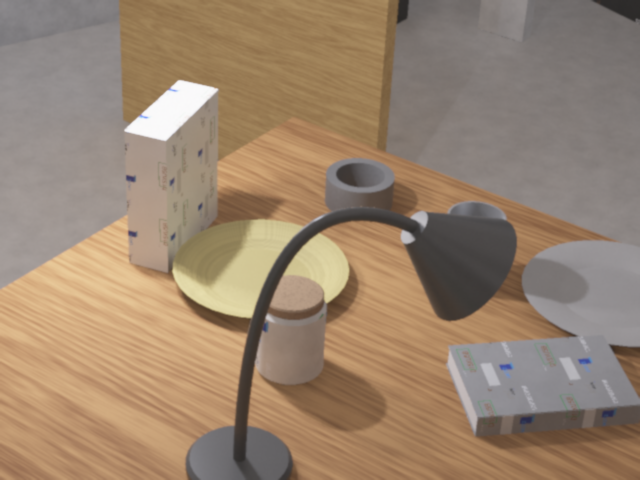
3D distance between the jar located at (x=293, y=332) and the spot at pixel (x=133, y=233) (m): 0.4
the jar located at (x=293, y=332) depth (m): 1.7
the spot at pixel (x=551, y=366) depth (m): 1.8
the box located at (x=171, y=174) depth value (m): 1.9
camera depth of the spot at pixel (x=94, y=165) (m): 3.8
